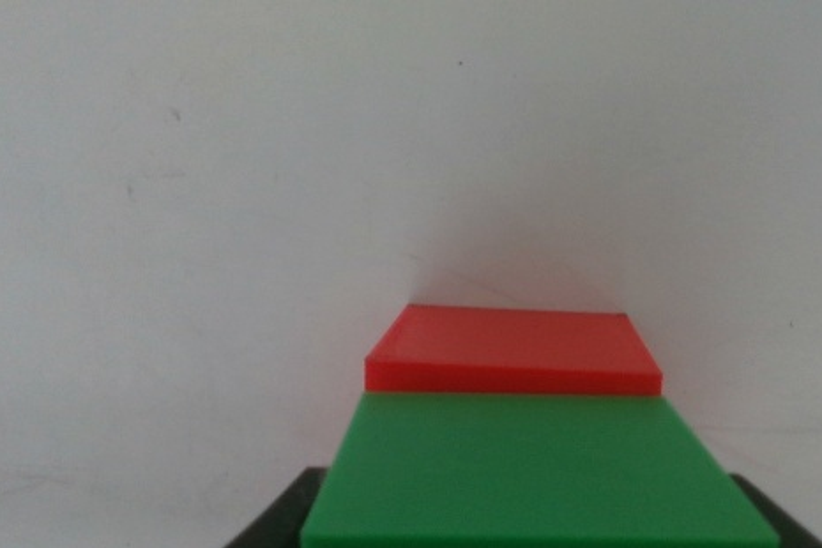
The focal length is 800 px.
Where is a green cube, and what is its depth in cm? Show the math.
Location: (527, 515)
Opposite edges: (310, 515), (759, 515)
Size in the image = 759 - 310 = 449 px
Actual size ≈ 5.5 cm
Distance = focal length · actual size / size in the image = 800 · 5.5 / 449 = 9.8 cm
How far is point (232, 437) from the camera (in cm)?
18.9
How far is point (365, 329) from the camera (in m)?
0.18
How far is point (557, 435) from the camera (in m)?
0.12
